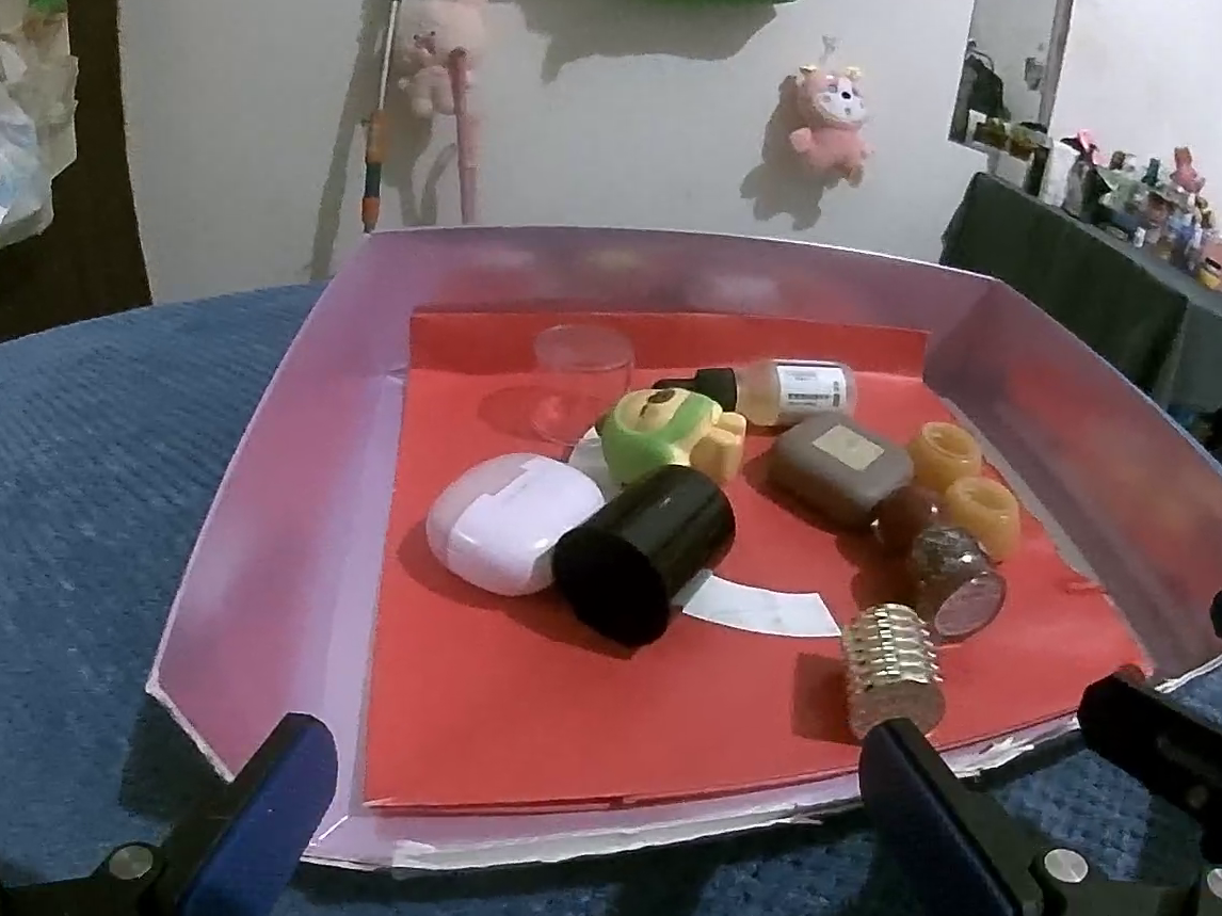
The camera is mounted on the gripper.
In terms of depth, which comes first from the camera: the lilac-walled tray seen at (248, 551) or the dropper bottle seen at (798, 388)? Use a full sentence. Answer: Of the lilac-walled tray seen at (248, 551) and the dropper bottle seen at (798, 388), the lower depth value goes to the lilac-walled tray.
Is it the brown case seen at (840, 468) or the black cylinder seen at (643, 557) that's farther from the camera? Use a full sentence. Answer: Of the brown case seen at (840, 468) and the black cylinder seen at (643, 557), the more remote from the camera is the brown case.
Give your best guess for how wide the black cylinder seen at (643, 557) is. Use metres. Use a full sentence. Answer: The estimated width of the black cylinder seen at (643, 557) is 0.030 m.
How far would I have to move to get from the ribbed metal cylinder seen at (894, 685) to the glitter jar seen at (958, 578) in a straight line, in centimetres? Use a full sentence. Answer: A string stretched from the ribbed metal cylinder seen at (894, 685) to the glitter jar seen at (958, 578) would measure 5.1 cm.
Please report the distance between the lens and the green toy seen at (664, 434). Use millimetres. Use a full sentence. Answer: The distance between the lens and the green toy seen at (664, 434) is 205 mm.
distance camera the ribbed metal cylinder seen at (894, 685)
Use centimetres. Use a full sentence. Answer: The distance between the lens and the ribbed metal cylinder seen at (894, 685) is 14.7 cm.
